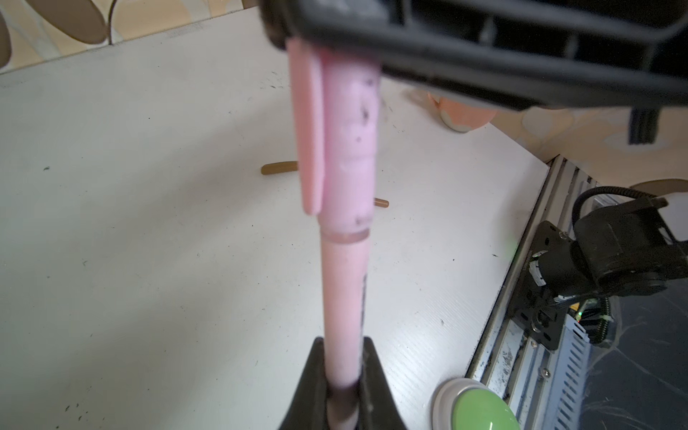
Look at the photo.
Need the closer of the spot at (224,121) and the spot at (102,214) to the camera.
The spot at (102,214)
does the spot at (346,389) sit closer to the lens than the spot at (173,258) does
Yes
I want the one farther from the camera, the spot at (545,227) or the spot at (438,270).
The spot at (545,227)
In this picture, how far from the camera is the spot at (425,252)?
Approx. 34.6 centimeters
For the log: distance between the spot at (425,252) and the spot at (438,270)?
Approx. 2.9 centimeters
